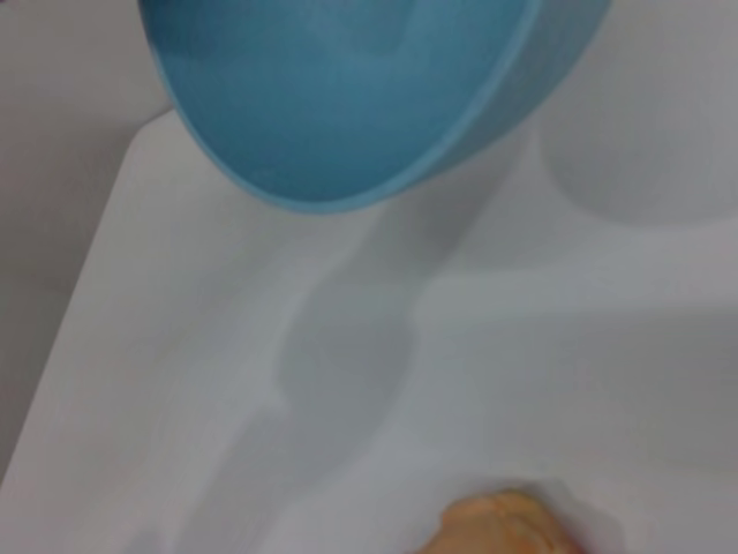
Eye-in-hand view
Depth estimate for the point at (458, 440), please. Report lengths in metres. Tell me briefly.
0.29 m, roughly.
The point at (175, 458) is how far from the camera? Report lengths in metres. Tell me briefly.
Roughly 0.44 m.
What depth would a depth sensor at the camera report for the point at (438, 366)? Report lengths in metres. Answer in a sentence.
The point at (438, 366) sits about 0.31 m away.
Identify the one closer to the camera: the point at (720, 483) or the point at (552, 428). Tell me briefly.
The point at (720, 483), by the look of it.
